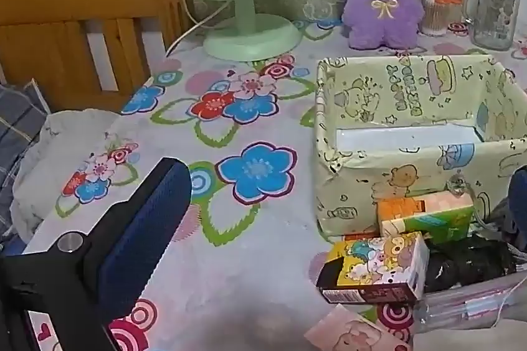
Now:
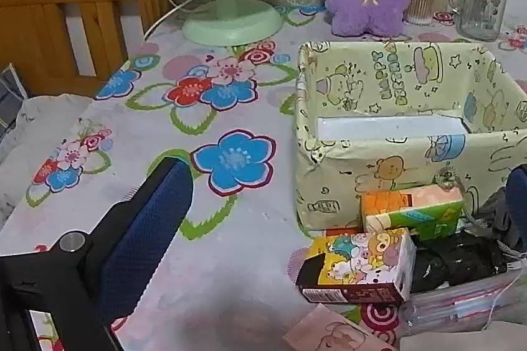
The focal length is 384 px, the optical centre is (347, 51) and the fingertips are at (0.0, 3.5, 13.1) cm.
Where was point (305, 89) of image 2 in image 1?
[324, 103]
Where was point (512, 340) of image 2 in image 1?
[520, 338]
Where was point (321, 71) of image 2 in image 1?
[338, 85]
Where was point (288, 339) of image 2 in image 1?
[308, 337]
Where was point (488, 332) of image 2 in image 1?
[497, 330]
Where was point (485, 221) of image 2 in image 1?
[495, 225]
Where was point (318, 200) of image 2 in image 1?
[337, 207]
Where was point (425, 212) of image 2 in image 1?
[437, 217]
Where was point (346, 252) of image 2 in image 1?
[364, 255]
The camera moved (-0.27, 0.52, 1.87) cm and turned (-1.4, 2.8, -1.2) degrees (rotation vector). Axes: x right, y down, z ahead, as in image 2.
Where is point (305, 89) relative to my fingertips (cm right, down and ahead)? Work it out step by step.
Same point in image 1: (324, 103)
Lens distortion: small
Without the rotation = (324, 103) rotated by (1.4, -2.8, 1.2) degrees = (304, 93)
Disparity in y = 93 - 89 = 4 px, too small to triangulate
Depth by eye ≈ 30.5 cm
Right of the camera = (x - centre x) · depth / focal length = (305 - 347) · 30.5 / 384 = -3.3 cm
Down from the camera = (y - centre y) · depth / focal length = (89 - 51) · 30.5 / 384 = 3.0 cm
Offset = (right, down, depth) - fingertips = (-3.3, 3.0, 30.5) - (0.0, 3.5, 13.1) = (-3.3, -0.5, 17.4) cm
Between the fingers? no
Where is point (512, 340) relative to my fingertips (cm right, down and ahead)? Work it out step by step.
Same point in image 1: (520, 338)
Lens distortion: noticeable, but triangulation still works here
Without the rotation = (520, 338) rotated by (1.4, -2.8, 1.2) degrees = (489, 321)
Disparity in x = 489 - 512 = -23 px
Pixels from centre = 489 - 347 = 142 px
Depth = (focal length · move right - pixels from centre · move ahead) / disparity = (384 · (-0.27) - 142 · 1.87) / (-23) = (-103.68 - 265.54) / (-23) = -369.22 / (-23) = 16.1 cm
Right of the camera ≈ 9.6 cm
Down from the camera ≈ 16.9 cm
Offset = (right, down, depth) - fingertips = (9.6, 16.9, 16.1) - (0.0, 3.5, 13.1) = (9.6, 13.4, 3.0) cm
Between the fingers? no
